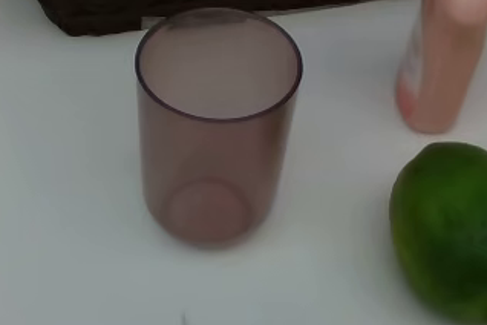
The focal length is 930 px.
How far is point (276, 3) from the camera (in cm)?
56.2
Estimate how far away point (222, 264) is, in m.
0.459
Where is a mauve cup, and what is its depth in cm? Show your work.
Pixel: (218, 72)
Edge pixels: (218, 9), (218, 244)
Apparent size = 244 - 9 = 235 px
Real size ≈ 11.3 cm
Distance = focal length * real size / apparent size = 930 * 11.3 / 235 = 44.7 cm
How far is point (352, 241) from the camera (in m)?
0.469
